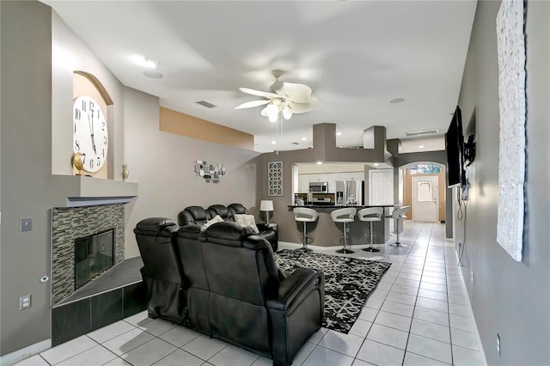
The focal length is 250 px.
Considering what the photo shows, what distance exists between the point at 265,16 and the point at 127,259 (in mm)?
3761

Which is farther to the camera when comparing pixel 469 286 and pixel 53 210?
pixel 469 286

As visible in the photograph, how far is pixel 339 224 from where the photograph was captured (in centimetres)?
607

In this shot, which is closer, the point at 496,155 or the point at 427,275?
the point at 496,155

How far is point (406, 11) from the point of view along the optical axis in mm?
2336

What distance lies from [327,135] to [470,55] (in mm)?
3409

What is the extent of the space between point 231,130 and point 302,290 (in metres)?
5.22

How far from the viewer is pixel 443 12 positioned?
7.72 feet

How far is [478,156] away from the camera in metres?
2.32

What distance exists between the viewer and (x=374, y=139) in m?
6.31

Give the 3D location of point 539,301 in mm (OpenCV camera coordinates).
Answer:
(1021, 460, 979)

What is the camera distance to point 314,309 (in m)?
2.36

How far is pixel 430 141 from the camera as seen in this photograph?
7.93 meters

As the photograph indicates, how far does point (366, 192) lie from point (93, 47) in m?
7.90

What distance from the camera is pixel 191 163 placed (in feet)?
16.8

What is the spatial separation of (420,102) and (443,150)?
3.53 m

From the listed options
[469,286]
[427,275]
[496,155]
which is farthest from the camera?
[427,275]

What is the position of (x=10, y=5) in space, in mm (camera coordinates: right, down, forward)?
(-2199, -1477, 2107)

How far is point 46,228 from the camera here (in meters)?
2.31

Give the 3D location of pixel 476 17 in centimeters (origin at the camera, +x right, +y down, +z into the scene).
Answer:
(187, -153, 234)

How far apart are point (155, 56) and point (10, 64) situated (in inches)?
54.6

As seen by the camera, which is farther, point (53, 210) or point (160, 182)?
point (160, 182)

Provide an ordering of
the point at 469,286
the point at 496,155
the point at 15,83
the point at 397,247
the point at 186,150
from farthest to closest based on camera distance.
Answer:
the point at 397,247, the point at 186,150, the point at 469,286, the point at 15,83, the point at 496,155
